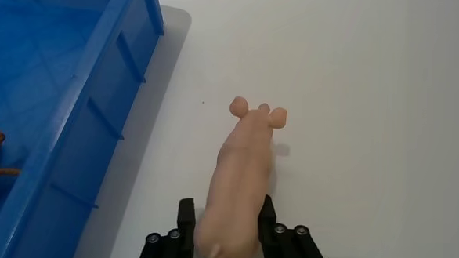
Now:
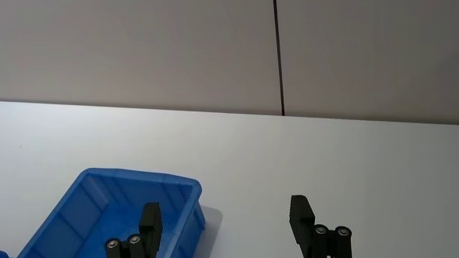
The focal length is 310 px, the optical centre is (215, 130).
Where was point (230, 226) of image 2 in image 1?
[204, 32]
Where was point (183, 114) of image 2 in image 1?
out of view
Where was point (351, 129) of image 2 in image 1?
out of view
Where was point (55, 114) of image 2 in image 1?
out of view
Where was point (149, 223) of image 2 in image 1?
on the gripper
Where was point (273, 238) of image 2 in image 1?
[272, 48]
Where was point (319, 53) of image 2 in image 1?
out of view
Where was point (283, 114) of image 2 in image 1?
out of view
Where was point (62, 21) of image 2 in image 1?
out of view
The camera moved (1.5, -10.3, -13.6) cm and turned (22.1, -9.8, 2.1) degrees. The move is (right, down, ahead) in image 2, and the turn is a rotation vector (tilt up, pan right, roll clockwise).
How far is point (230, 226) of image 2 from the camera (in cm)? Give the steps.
Match in image 1: (204, 32)
Lens distortion: small
Without the rotation = (204, 32) rotated by (-22.1, 9.8, -2.1) degrees = (256, 154)
Shift in y = 154 − 226 = -72 px
Pixels from centre = 154 − 130 = 24 px
Depth = (focal length × move down − pixels from centre × move ahead) ÷ shift = (310 × (-10.3) − 24 × (-13.6)) ÷ (-72) = (-3193 − (-326.4)) ÷ (-72) = -2866.6 ÷ (-72) = 39.8 cm
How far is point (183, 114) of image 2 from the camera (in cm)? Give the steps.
Match in image 1: out of view, so can't triangulate
Estimated depth ≈ 60.6 cm
